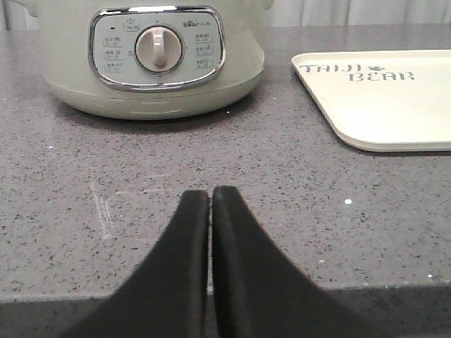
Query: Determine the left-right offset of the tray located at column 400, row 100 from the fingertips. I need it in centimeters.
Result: right 21.4 cm
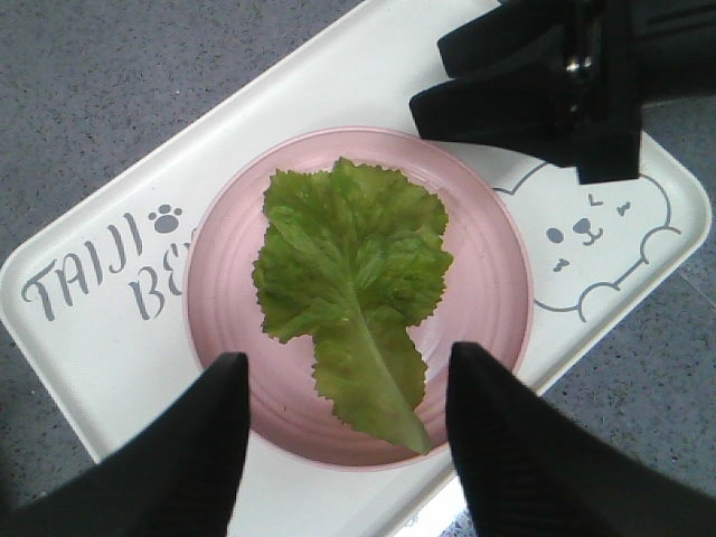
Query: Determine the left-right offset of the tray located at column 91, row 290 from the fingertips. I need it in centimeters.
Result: left 15.1 cm
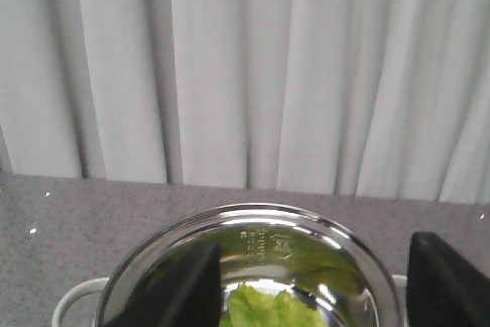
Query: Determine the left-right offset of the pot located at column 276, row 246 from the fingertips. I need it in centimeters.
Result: left 2.9 cm
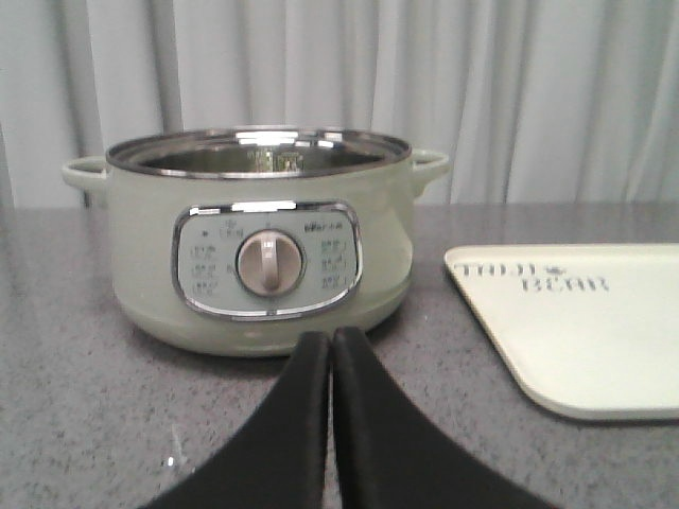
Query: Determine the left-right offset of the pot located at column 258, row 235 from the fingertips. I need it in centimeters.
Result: left 3.9 cm
